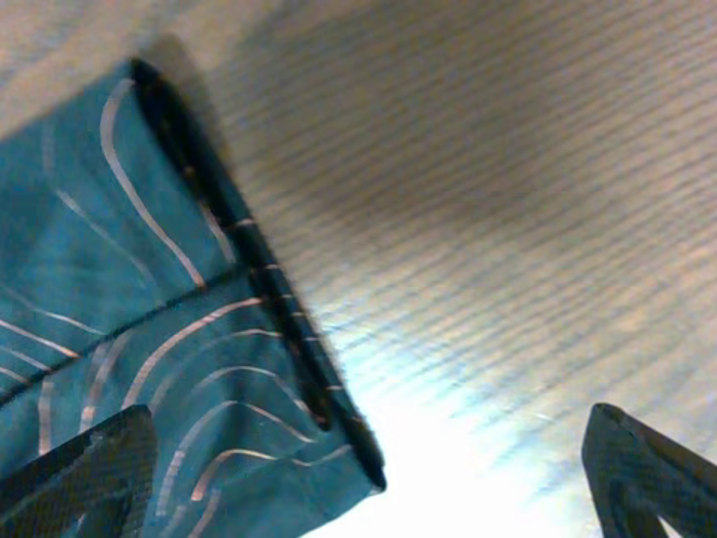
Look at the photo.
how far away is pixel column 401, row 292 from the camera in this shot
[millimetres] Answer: 151 mm.
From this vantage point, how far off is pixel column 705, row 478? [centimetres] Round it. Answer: The camera is 7 cm from pixel column 705, row 478.
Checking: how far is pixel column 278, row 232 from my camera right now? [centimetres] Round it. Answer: Looks like 15 cm.
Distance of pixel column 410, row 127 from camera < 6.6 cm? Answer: no
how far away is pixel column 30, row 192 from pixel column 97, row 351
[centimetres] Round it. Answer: roughly 5 cm
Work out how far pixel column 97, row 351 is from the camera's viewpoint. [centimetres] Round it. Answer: It's roughly 15 cm from the lens.
